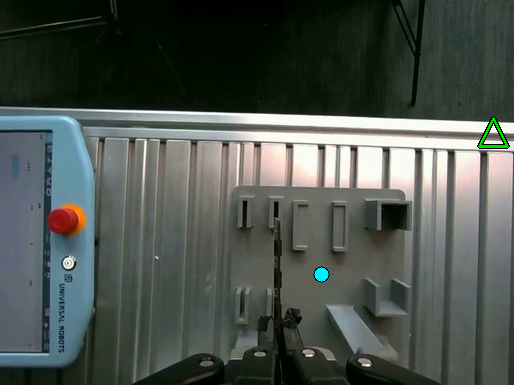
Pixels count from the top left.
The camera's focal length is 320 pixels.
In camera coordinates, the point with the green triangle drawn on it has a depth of 38.6 cm.
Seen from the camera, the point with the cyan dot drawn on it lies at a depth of 38.2 cm.
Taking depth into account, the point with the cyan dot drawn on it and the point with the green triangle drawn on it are 27.3 cm apart.
